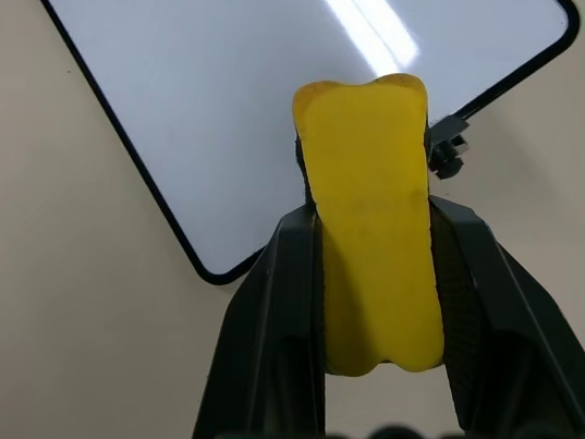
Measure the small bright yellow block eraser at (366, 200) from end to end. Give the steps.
Actual span ~ 5.5 cm
Opposite edges: (358, 87), (378, 363)
Span in the image = sqrt((378 - 358)**2 + (363 - 87)**2) = 277 px
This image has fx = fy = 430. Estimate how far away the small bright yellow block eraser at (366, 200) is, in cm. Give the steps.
Depth = focal length * actual span / span in the image = 430 * 5.5 / 277 = 8.5 cm
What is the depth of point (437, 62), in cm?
18.5
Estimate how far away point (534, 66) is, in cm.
17.0
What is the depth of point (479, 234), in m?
0.076
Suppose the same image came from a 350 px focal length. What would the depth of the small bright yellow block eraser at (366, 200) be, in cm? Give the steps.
Depth = focal length * actual span / span in the image = 350 * 5.5 / 277 = 6.9 cm
